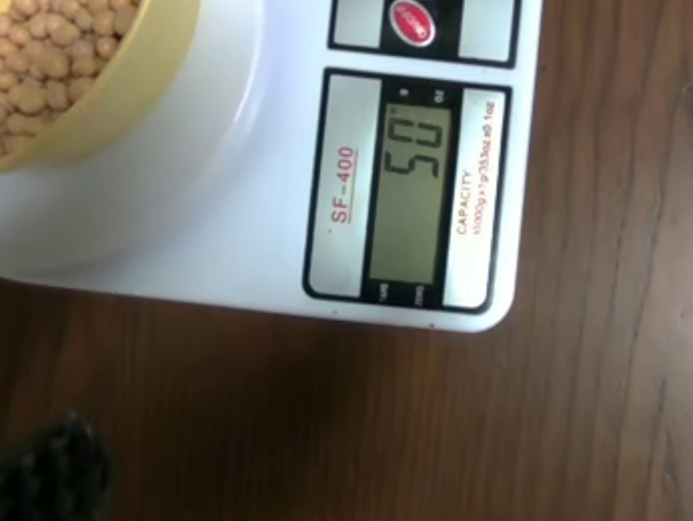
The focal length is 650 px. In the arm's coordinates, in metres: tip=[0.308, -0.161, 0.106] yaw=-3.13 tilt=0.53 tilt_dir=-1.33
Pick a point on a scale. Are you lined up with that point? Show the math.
Scale: at (305, 195)
Where the gripper would land: (456, 354)
Offset right in the picture ≈ -0.043 m
Offset up in the picture ≈ 0.049 m
Picture right, in the arm's axes = (cos(yaw), sin(yaw)) = (cos(-3.13), sin(-3.13)) = (-1.000, -0.012)
Picture up, in the arm's axes = (-sin(yaw), cos(yaw)) = (0.012, -1.000)
Move = offset right × picture right + offset up × picture up = -0.043 × (-1.000, -0.012) + 0.049 × (0.012, -1.000) = (0.044, -0.048) m
New position = tip + move = (0.308, -0.161) + (0.044, -0.048) = (0.352, -0.209) m
Distance to move = √(0.044² + (-0.048)²) = 0.065 m
Lined up (within 0.02 m)? 0.065 ≥ 0.02, so no
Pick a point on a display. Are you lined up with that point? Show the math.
Display: at (417, 125)
Where the gripper would land: (456, 354)
Offset right in the picture ≈ -0.011 m
Offset up in the picture ≈ 0.071 m
Picture right, in the arm's axes = (cos(yaw), sin(yaw)) = (cos(-3.13), sin(-3.13)) = (-1.000, -0.012)
Picture up, in the arm's axes = (-sin(yaw), cos(yaw)) = (0.012, -1.000)
Move = offset right × picture right + offset up × picture up = -0.011 × (-1.000, -0.012) + 0.071 × (0.012, -1.000) = (0.012, -0.071) m
New position = tip + move = (0.308, -0.161) + (0.012, -0.071) = (0.320, -0.232) m
Distance to move = √(0.012² + (-0.071)²) = 0.072 m
Lined up (within 0.02 m)? 0.072 ≥ 0.02, so no
